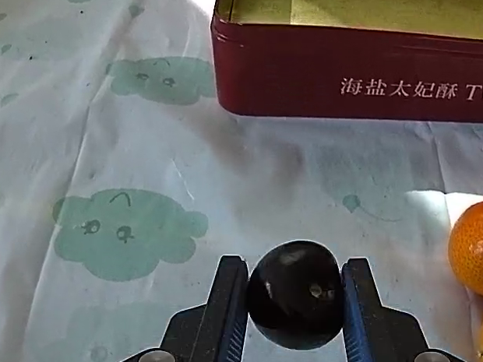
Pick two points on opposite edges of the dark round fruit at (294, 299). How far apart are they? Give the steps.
True size: about 2.7 cm
Endpoints: (294, 240), (294, 349)
Apparent size = 349 - 240 = 109 px
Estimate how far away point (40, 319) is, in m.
0.16
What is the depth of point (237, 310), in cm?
10.1
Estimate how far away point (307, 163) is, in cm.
21.3
